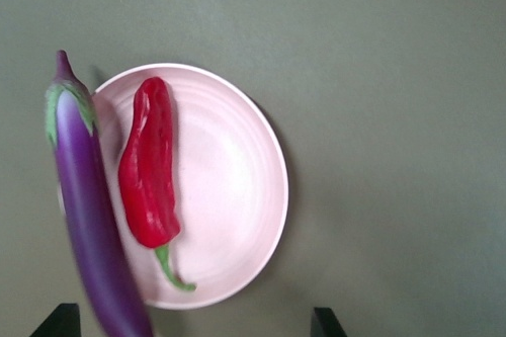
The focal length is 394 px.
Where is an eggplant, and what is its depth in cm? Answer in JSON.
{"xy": [95, 222], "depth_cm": 29.9}
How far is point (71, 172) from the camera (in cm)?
29.6
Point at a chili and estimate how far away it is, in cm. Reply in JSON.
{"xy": [149, 164], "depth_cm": 30.3}
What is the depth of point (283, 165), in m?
0.283
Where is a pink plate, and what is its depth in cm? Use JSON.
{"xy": [238, 187], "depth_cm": 32.0}
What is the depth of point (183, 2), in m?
0.317
